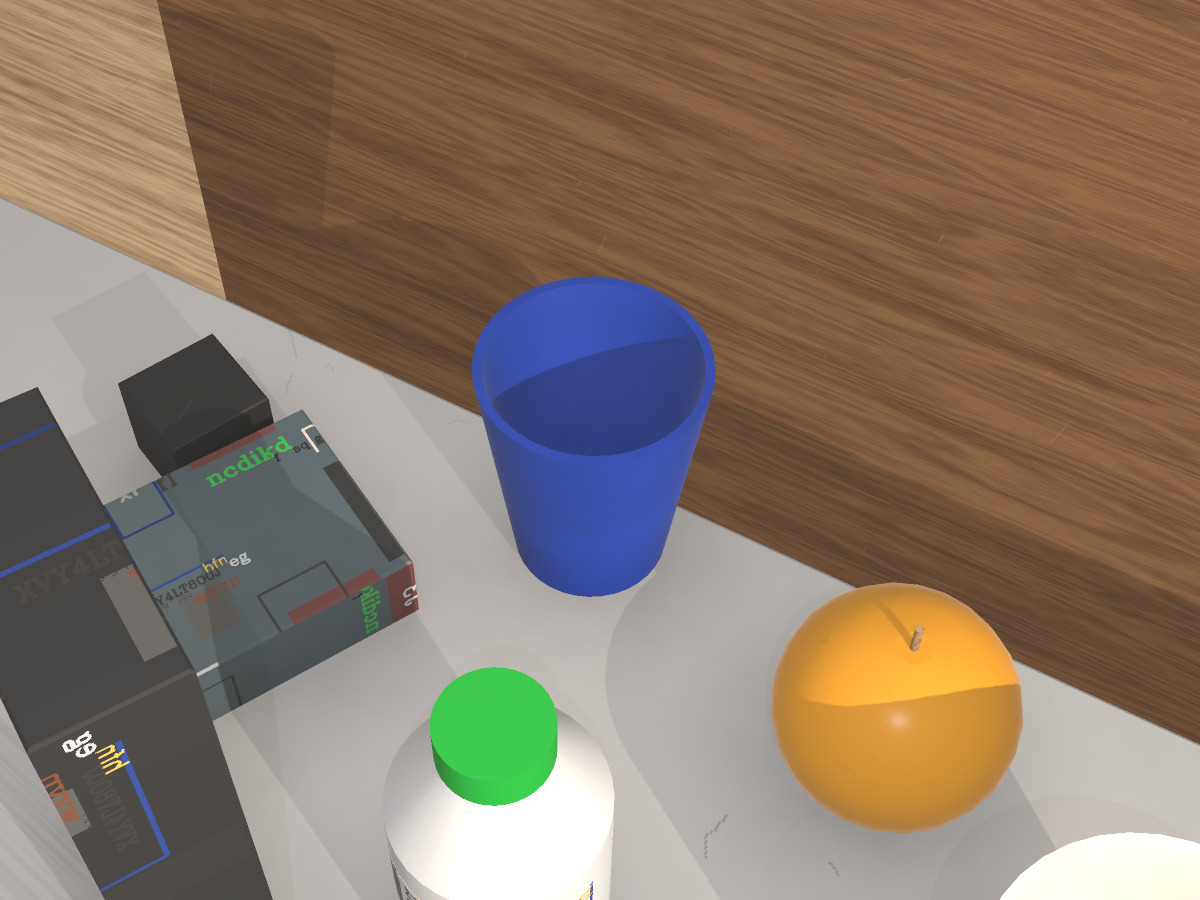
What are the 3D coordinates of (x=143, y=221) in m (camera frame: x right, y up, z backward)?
(-0.452, 0.226, -1.716)

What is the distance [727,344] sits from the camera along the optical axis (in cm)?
91.8

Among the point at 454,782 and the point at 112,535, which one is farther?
the point at 454,782

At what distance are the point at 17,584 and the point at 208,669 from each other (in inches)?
6.72

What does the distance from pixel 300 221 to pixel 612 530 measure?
1.814ft

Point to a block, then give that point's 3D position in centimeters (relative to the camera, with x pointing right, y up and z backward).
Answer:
[193,405], at (-13.6, 1.5, -58.1)

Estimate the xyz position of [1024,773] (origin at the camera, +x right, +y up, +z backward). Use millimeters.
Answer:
(133, -102, -545)

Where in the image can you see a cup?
[592, 401]

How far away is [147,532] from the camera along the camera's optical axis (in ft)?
1.832

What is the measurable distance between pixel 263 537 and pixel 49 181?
1305 millimetres

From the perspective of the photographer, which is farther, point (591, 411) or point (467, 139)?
point (467, 139)

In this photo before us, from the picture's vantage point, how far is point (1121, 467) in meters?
0.834

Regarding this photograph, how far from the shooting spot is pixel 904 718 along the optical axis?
19.05 inches

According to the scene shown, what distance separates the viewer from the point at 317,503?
56.6 cm

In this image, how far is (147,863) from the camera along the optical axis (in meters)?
0.396

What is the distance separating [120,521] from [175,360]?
0.208 ft

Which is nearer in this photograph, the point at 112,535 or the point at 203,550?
the point at 112,535

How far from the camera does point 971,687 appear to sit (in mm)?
489

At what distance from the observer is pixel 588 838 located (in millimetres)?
427
